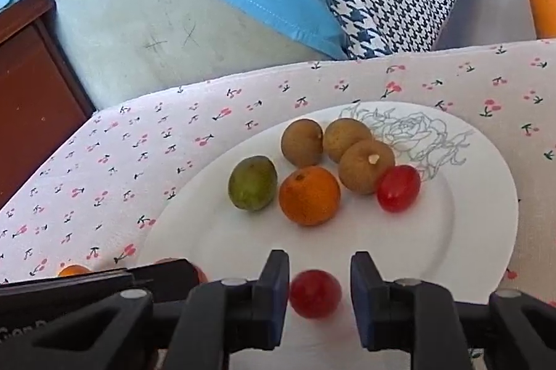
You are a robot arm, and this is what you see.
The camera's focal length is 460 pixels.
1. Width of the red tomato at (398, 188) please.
2.5 cm
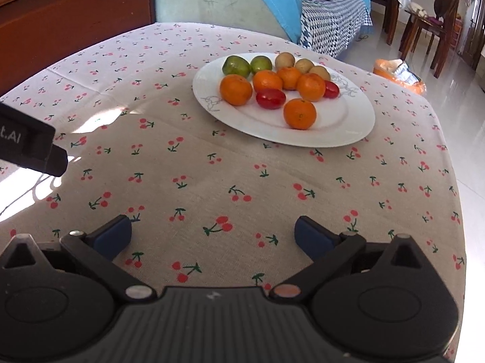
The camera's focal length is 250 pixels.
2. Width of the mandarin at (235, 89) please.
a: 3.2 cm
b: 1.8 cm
a
